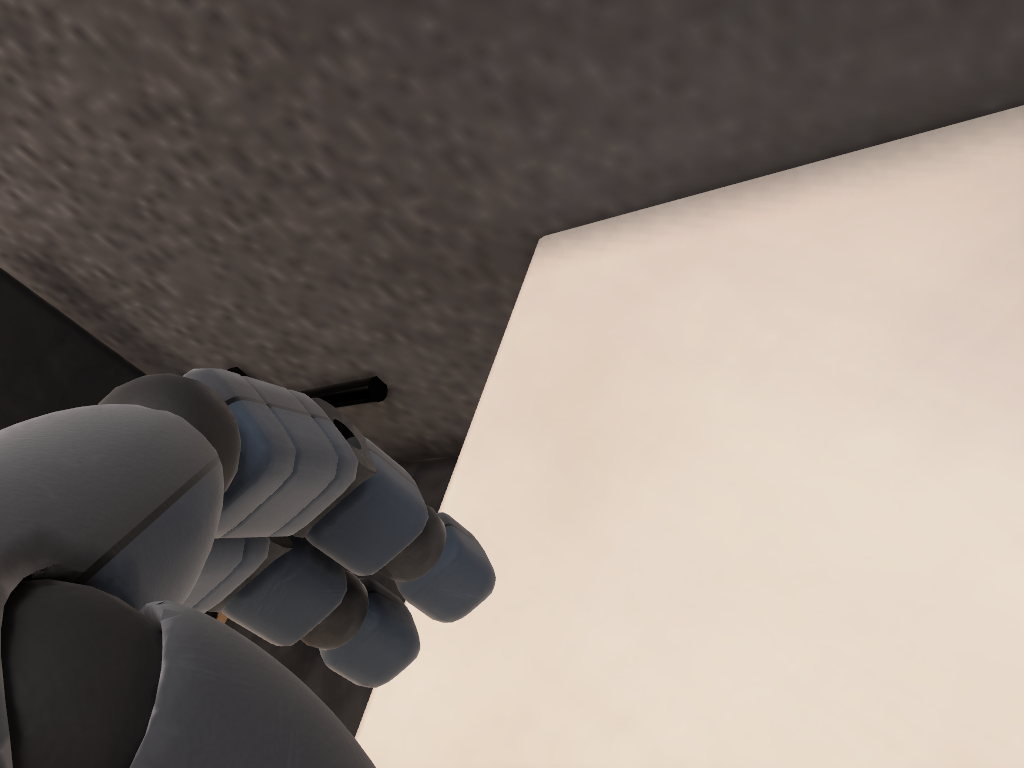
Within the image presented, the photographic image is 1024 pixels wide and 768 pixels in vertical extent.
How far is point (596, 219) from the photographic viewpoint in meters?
0.65

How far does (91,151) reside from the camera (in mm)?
757

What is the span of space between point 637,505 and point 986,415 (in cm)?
16.6

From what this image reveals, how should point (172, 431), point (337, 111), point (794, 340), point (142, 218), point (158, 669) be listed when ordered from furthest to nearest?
point (142, 218) → point (337, 111) → point (794, 340) → point (172, 431) → point (158, 669)

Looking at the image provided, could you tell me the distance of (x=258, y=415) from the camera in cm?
12.4

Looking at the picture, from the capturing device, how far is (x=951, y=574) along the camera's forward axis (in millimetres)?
368

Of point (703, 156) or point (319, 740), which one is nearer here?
point (319, 740)

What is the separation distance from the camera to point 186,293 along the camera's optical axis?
0.90 metres

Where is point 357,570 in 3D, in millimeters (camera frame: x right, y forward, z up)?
(-26, 162, -32)

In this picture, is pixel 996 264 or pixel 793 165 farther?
pixel 793 165

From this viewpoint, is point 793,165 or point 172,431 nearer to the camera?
point 172,431

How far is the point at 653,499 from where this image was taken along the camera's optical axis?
0.48m

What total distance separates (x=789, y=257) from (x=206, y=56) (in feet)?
1.31

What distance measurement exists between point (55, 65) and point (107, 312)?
13.56 inches

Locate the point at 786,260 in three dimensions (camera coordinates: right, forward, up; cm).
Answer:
(15.1, 52.3, 6.8)

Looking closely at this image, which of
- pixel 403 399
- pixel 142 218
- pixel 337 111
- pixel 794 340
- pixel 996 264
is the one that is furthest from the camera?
pixel 403 399

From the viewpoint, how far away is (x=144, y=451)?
3.63 inches

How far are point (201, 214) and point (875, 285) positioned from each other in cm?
54.4

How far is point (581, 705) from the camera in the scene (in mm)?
430

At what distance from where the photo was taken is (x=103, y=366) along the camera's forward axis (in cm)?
95.0

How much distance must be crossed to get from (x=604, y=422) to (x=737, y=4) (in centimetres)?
23.0

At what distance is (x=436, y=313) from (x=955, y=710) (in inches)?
21.46

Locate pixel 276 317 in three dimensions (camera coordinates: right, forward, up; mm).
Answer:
(-220, 887, 62)
